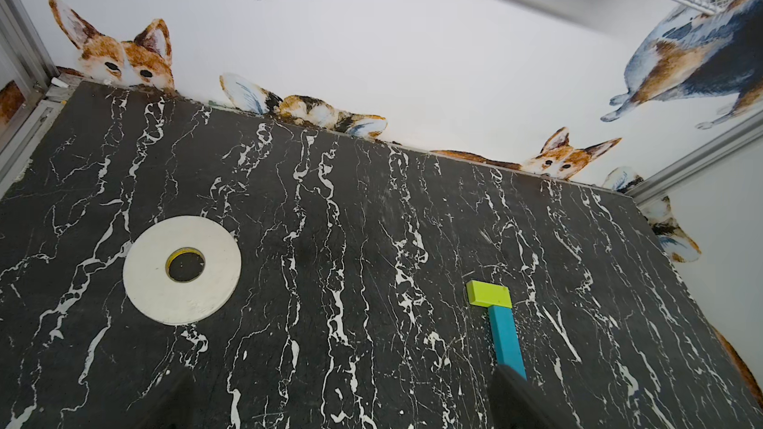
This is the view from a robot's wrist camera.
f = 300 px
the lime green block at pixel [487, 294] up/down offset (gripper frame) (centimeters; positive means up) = -20.6
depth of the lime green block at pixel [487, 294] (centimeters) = 42.9
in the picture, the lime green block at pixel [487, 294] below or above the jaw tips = above
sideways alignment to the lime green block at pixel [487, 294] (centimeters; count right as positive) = 20.3
